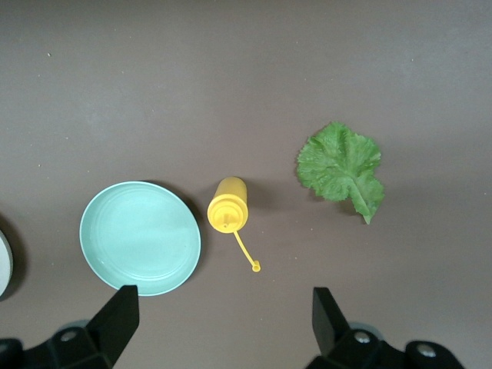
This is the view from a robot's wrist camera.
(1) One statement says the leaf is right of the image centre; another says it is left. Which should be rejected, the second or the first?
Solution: the second
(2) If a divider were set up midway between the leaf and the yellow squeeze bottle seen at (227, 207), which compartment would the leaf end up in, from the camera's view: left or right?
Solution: right
